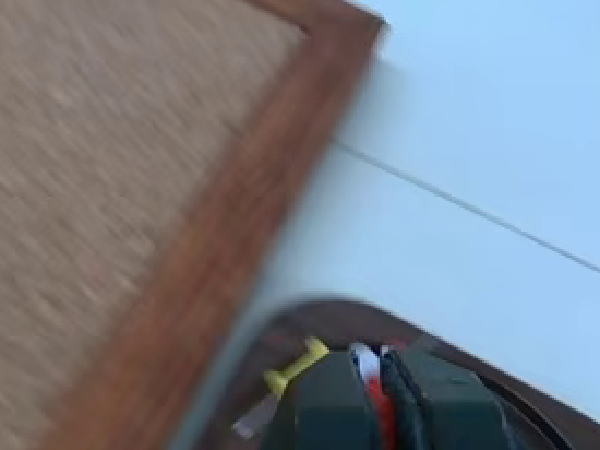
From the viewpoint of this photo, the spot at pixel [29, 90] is 18 cm away.
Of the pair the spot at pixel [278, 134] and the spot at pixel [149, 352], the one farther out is the spot at pixel [278, 134].
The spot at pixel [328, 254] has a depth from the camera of 20 cm.
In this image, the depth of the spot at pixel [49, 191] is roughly 16 cm.
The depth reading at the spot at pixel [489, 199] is 23 cm.
